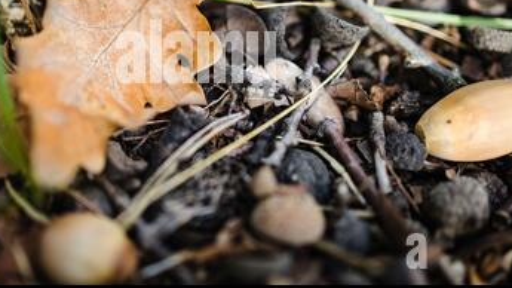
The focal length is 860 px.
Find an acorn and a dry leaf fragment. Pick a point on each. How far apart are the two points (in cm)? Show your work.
Acorn: at (86, 250), depth ≈ 16.4 cm
Dry leaf fragment: at (113, 49), depth ≈ 19.4 cm
Offset across the image ≈ 3.9 cm
Depth offset = 19.4 - 16.4 = 3.0 cm
Distance = √(offset across the image² + depth offset²) = √(3.9² + 3.0²) = 4.9 cm
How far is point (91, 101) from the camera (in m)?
0.183
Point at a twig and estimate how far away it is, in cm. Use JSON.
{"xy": [364, 14], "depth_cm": 21.8}
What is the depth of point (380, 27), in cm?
21.7
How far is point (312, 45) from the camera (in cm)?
21.5
